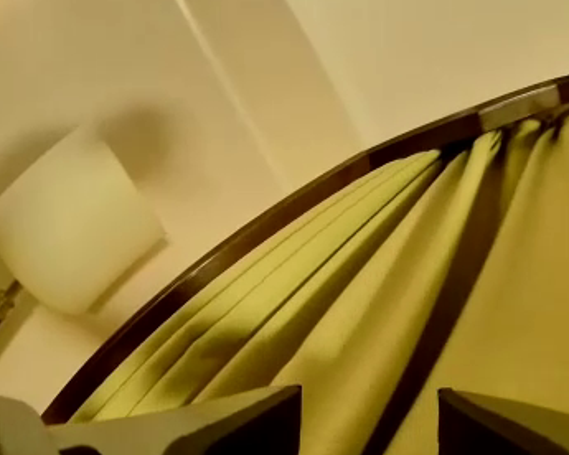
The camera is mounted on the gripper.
What distance is there between pixel (314, 75) and pixel (409, 137)?
[A] 0.71 m
[B] 1.09 m
[C] 1.67 m
B
Need depth of the dark curved curtain rail at (335, 175) from the camera.
[A] 0.64 m
[B] 0.44 m
[C] 0.92 m
[D] 0.31 m
A
What's the range from the camera to pixel (317, 68)?
[A] 1.42 m
[B] 0.41 m
[C] 0.77 m
A
Which is farther away in this picture, pixel (289, 205) or pixel (340, 48)?
[A] pixel (289, 205)
[B] pixel (340, 48)
B
How far is pixel (409, 137) from me, looking through this camera?
[A] 1.83 m
[B] 1.02 m
[C] 0.57 m
C
Has pixel (258, 126) got more than 3 m of space between it and the camera?
[A] No
[B] Yes
A
At what distance from the camera does pixel (337, 89) appear?
[A] 0.14 m
[B] 1.47 m
[C] 0.31 m
[D] 0.67 m
B
